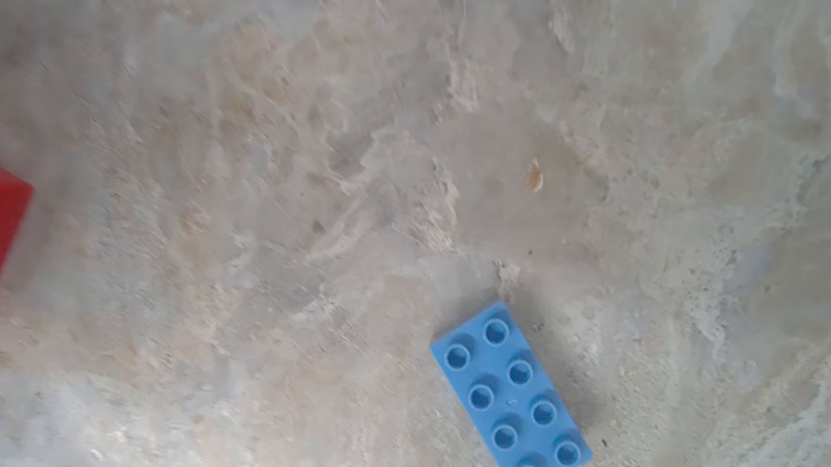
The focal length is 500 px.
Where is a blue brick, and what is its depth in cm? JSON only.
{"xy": [484, 354], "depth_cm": 18.6}
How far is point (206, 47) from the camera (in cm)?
20.6
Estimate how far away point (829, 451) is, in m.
0.194
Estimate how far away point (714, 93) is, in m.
0.188
